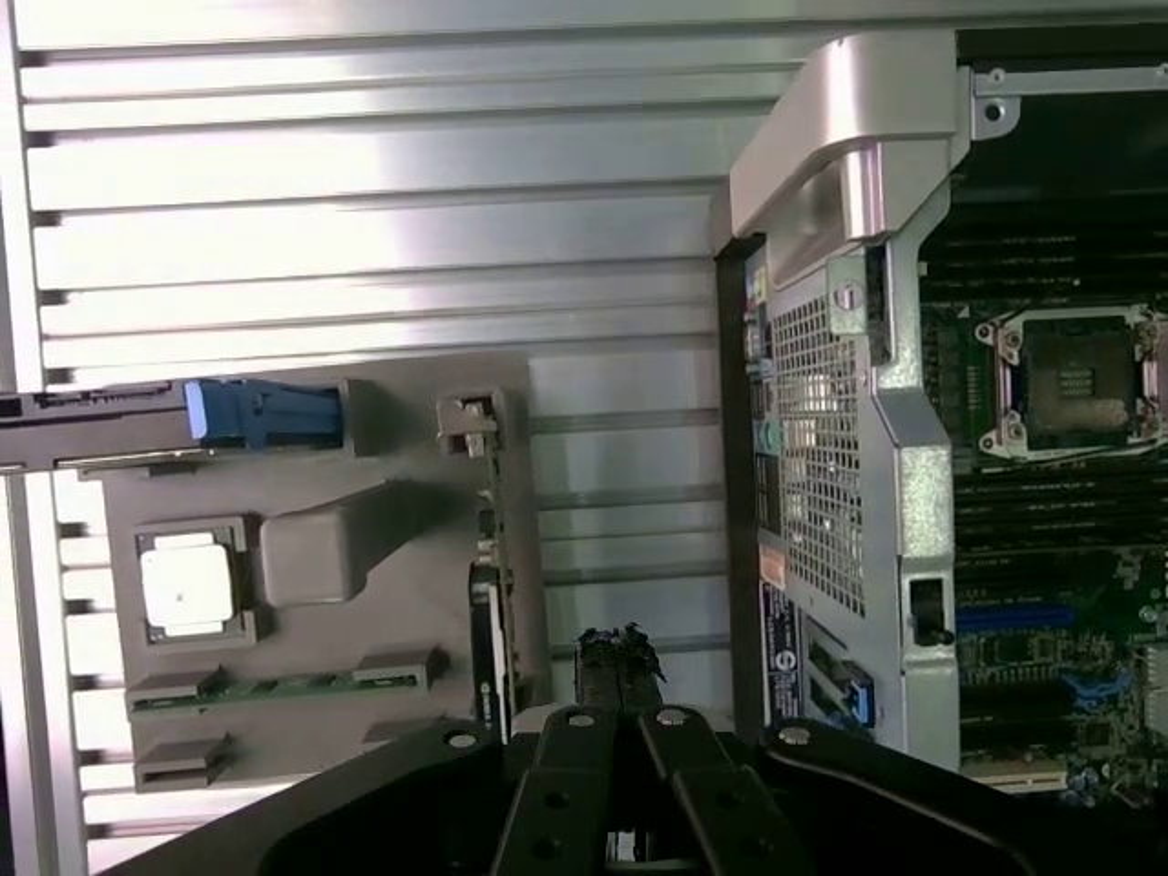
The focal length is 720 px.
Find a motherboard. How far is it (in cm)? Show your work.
Position in the image: (1044, 296)
Edges: (1043, 203), (1043, 791)
Span in the image = 791 - 203 = 588 px
True span ≈ 29.4 cm
Distance = focal length * true span / span in the image = 720 * 29.4 / 588 = 36.0 cm
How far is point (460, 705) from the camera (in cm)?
37.0
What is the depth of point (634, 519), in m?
0.376
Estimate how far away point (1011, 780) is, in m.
0.355
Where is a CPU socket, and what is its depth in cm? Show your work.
Position in the image: (1077, 373)
Edges: (1067, 309), (1073, 455)
Span in the image = sqrt((1073 - 1067)^2 + (455 - 309)^2) = 146 px
True span ≈ 7.3 cm
Distance = focal length * true span / span in the image = 720 * 7.3 / 146 = 36.0 cm
